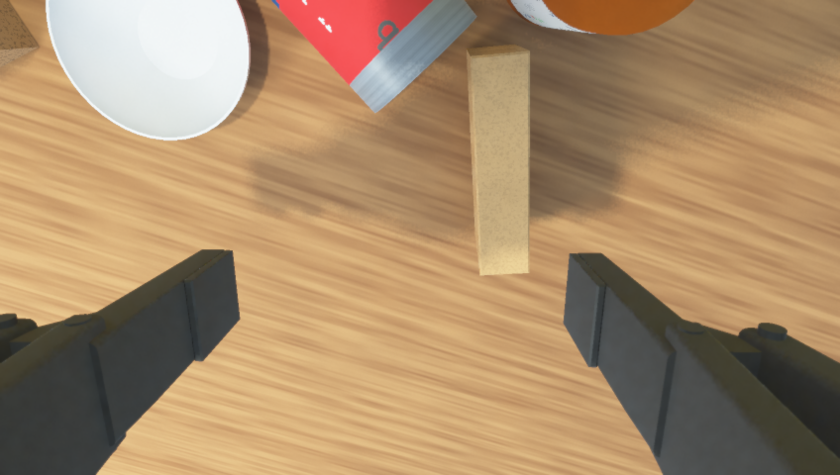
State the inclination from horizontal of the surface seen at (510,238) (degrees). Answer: 0 degrees
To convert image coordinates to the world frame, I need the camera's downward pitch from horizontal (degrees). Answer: 65 degrees
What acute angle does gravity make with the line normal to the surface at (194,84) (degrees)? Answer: 31 degrees
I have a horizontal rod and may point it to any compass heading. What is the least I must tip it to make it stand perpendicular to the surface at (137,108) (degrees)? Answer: 41 degrees
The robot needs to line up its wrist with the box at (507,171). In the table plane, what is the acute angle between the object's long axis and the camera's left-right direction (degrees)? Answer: 85 degrees
